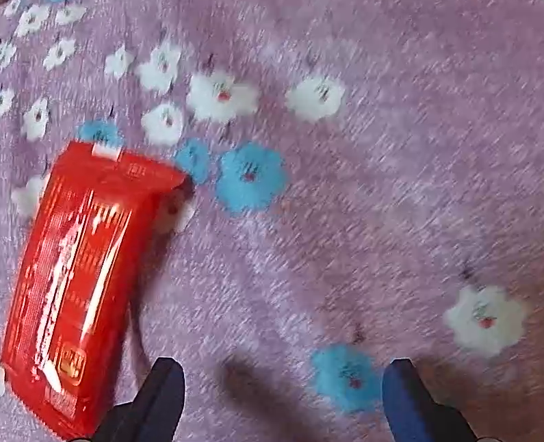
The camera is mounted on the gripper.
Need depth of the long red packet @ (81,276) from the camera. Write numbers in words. fifteen centimetres
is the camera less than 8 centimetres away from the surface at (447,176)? no
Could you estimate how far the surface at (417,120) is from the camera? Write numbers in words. sixteen centimetres
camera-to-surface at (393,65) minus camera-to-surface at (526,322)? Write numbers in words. three centimetres
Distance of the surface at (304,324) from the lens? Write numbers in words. fifteen centimetres
